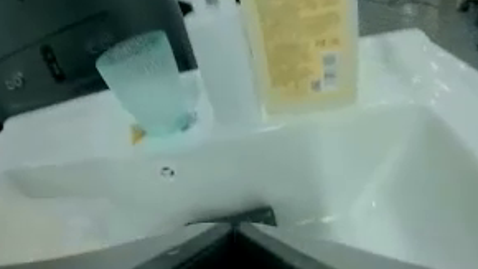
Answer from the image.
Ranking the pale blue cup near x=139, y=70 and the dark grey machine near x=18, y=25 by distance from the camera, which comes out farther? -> I think the dark grey machine.
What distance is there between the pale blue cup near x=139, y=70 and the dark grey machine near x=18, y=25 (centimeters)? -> Approximately 42.0 centimeters.
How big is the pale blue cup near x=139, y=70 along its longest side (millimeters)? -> Best guess, 113 millimeters.
